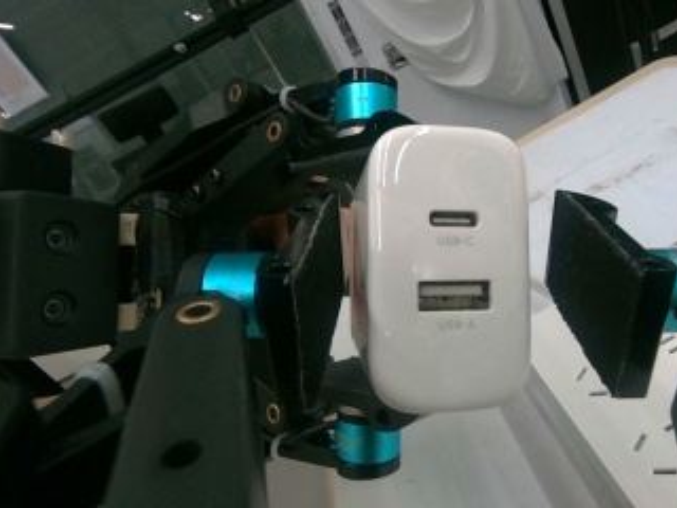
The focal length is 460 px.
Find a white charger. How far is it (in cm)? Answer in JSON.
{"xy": [443, 263], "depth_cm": 9.2}
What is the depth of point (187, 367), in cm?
6.3
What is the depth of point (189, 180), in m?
0.152
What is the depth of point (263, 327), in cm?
8.0
